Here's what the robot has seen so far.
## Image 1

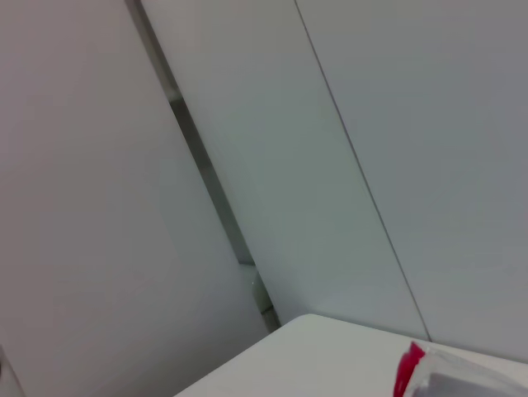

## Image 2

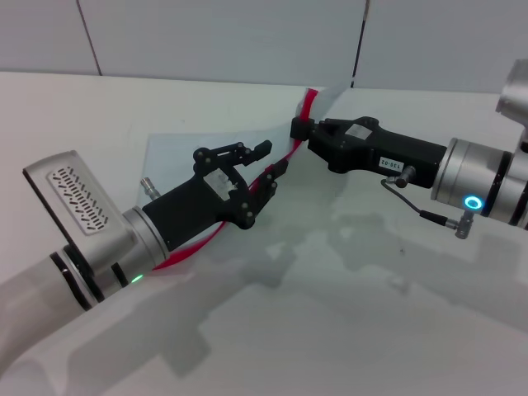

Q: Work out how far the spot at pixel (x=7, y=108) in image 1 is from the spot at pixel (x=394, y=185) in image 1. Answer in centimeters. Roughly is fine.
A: 52
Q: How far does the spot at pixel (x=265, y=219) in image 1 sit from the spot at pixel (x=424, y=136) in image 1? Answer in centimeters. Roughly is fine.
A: 34
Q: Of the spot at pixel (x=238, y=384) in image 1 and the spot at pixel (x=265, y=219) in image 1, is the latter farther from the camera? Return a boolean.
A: True
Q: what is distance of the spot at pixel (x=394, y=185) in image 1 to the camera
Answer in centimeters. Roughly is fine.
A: 49
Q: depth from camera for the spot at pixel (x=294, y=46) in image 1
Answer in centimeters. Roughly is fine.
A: 52
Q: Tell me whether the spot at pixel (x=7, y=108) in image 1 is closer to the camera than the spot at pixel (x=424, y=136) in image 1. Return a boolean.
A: False
